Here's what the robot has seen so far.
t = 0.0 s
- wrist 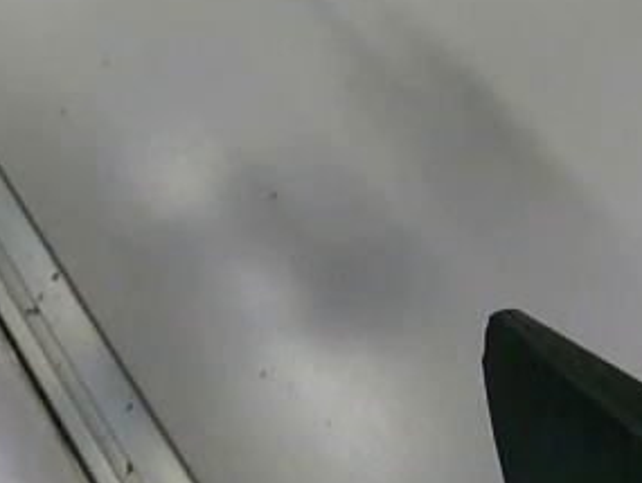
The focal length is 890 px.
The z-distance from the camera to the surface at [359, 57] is 49.0 cm.
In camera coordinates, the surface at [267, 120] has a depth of 47.9 cm.
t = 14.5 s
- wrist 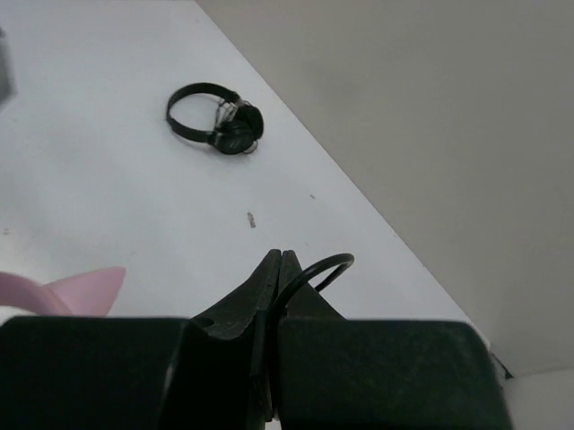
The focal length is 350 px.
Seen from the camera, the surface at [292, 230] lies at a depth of 65.7 cm.
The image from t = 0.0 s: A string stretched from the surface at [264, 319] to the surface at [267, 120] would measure 11.1 cm.
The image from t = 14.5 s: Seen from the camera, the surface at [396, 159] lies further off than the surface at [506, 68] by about 18.0 cm.
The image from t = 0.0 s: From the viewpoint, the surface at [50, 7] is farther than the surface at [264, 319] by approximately 7.9 cm.
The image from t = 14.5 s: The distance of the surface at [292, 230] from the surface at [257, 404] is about 58.9 cm.
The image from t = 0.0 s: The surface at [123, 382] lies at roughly 43.2 cm from the camera.
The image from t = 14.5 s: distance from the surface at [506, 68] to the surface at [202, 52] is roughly 60.3 cm
